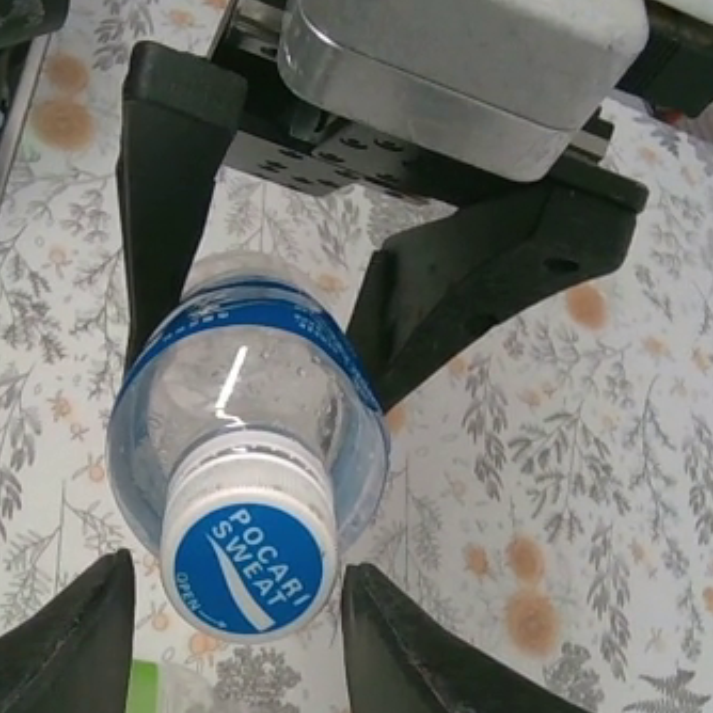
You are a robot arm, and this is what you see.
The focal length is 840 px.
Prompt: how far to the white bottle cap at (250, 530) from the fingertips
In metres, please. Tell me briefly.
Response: Approximately 0.018 m.

